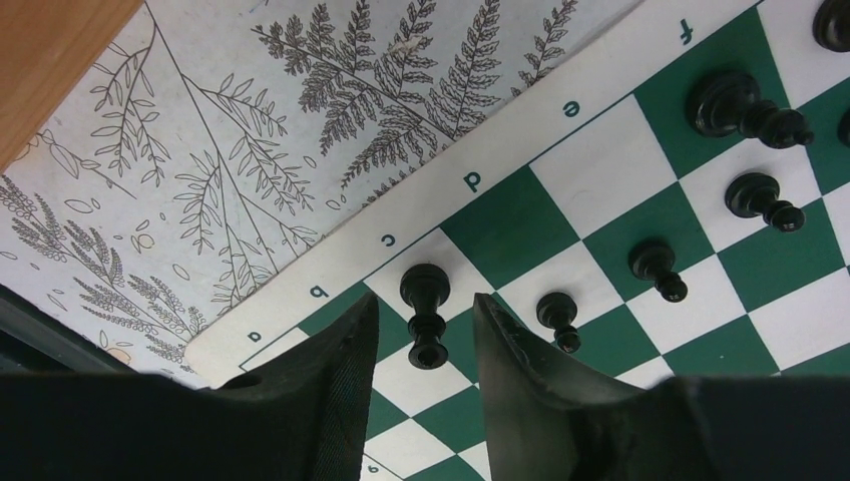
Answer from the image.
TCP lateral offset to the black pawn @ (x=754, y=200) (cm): right by 10.7
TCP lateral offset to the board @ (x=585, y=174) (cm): right by 5.3
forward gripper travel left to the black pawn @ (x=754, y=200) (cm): 1.9
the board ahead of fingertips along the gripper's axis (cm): 2.9
